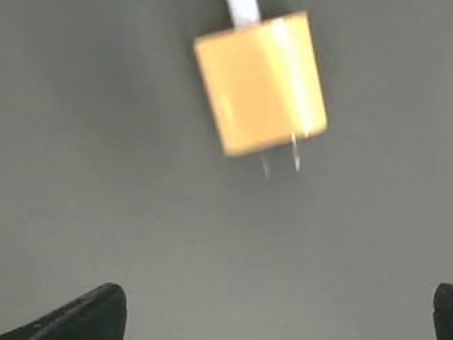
Give your best guess for how wide the yellow cube-shaped charger plug is. (Unit: millimeters)
41mm
Distance of the yellow cube-shaped charger plug from the lens in millimeters?
189mm
